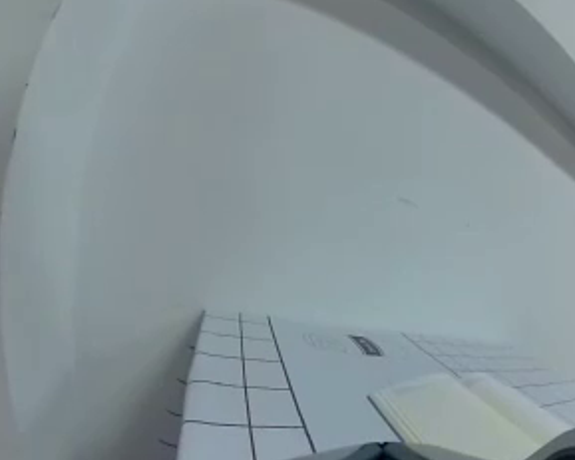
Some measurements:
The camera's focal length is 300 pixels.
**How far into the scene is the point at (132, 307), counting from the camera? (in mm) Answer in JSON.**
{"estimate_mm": 522}

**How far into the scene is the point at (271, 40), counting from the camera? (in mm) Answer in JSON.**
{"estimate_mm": 529}

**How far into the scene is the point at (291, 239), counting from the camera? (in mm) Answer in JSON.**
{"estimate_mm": 561}

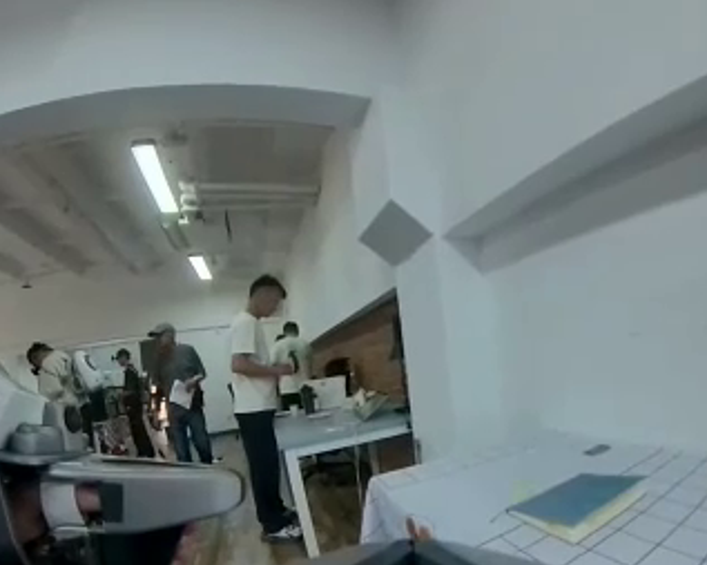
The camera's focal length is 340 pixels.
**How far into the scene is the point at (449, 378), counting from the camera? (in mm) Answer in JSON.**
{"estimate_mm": 1136}

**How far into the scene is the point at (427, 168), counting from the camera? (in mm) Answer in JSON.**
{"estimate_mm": 1334}

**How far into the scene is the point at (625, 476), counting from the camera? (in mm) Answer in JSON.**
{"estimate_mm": 434}

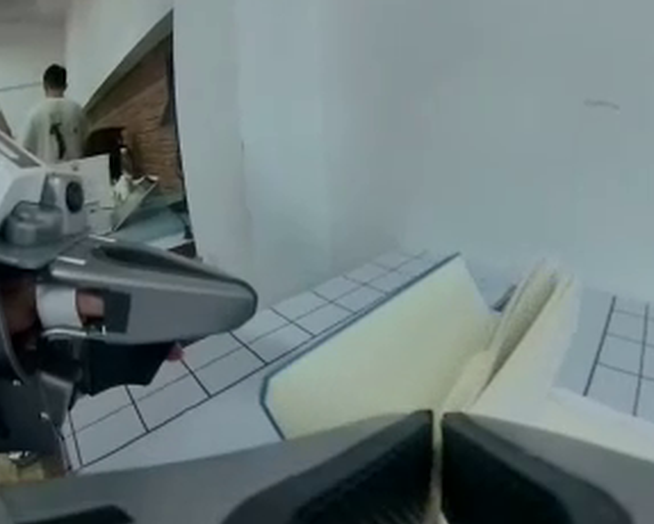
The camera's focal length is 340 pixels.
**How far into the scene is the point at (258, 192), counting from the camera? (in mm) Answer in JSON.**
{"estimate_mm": 729}

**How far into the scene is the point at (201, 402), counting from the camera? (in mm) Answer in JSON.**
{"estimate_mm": 352}

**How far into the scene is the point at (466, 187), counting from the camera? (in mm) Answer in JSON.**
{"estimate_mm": 544}

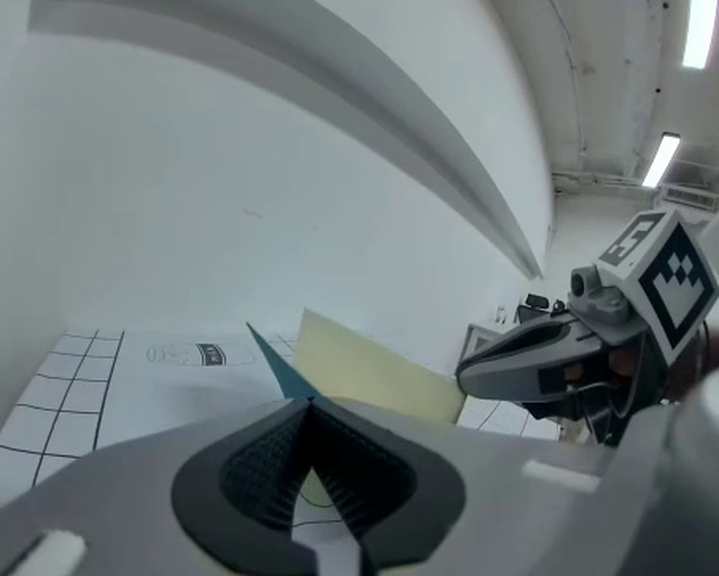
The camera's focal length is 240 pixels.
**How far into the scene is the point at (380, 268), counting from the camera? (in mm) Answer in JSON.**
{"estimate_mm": 821}

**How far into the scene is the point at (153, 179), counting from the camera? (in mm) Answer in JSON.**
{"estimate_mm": 318}

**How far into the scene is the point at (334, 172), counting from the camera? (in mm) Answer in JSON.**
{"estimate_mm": 603}

